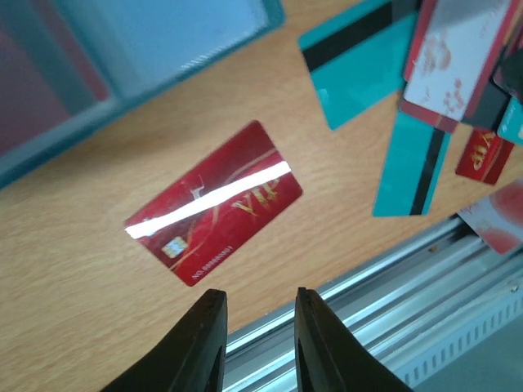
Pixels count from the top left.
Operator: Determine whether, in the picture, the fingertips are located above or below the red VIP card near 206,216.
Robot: below
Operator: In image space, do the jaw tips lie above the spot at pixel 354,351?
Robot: yes
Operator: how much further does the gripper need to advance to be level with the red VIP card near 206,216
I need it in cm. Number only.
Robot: 7.5
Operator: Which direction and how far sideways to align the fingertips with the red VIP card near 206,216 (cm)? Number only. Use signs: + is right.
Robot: -3.0
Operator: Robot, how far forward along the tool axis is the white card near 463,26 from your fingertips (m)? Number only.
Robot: 0.142
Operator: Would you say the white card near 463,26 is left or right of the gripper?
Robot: right
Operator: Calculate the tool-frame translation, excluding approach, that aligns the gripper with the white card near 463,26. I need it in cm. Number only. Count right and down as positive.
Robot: [11.8, -7.9]
